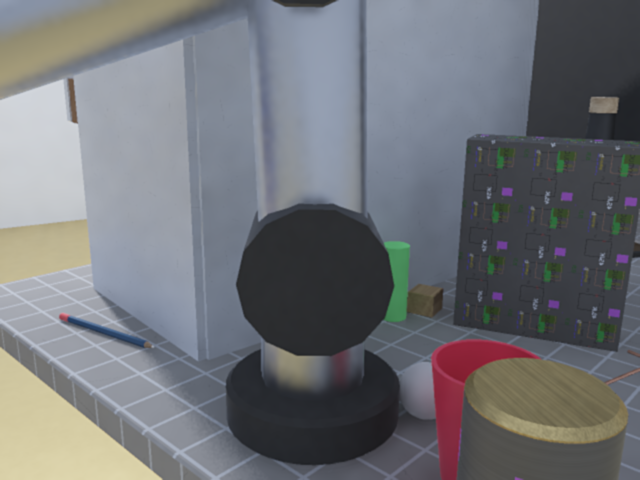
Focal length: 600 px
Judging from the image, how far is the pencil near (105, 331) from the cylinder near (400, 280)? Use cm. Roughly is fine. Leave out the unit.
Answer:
30
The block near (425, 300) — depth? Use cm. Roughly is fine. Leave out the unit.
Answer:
66
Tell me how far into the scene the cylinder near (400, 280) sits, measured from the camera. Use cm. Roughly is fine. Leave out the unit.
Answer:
63
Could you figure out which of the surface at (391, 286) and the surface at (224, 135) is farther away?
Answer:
surface at (224, 135)
